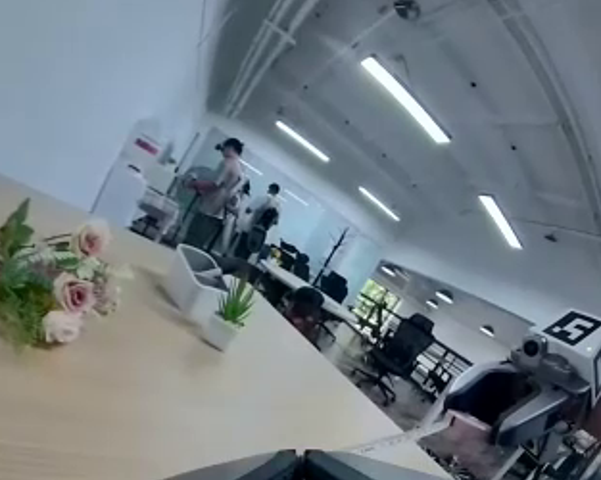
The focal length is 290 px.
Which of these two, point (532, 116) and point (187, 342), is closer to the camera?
point (187, 342)

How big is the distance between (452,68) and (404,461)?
394.6 centimetres

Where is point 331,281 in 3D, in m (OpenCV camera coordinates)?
(0.474, 0.625, 4.410)

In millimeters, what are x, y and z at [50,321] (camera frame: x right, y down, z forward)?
(-222, 61, 202)

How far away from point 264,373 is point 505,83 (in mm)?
3814

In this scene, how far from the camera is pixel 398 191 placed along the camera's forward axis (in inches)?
226.08

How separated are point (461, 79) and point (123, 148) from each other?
3.631 metres

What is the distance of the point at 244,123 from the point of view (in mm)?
5332

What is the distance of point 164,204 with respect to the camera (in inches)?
119.58

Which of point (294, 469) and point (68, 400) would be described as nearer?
point (294, 469)

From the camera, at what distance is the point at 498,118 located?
3.232 meters

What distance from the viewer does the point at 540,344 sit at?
0.807ft

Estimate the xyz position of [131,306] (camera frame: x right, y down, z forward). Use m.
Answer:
(-0.251, 0.089, 0.385)

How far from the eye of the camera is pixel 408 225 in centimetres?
581.2

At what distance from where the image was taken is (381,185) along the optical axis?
568.8 centimetres

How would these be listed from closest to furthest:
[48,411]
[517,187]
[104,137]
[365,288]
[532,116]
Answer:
[48,411], [104,137], [532,116], [517,187], [365,288]

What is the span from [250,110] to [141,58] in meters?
4.095

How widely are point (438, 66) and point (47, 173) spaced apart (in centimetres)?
384.8

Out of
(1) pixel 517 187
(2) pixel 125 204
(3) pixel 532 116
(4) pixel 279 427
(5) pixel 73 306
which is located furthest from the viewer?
(1) pixel 517 187

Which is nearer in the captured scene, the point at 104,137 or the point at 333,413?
the point at 333,413

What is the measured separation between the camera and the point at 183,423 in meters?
0.223

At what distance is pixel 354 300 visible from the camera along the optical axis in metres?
5.234

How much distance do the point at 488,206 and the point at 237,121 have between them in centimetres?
437.5
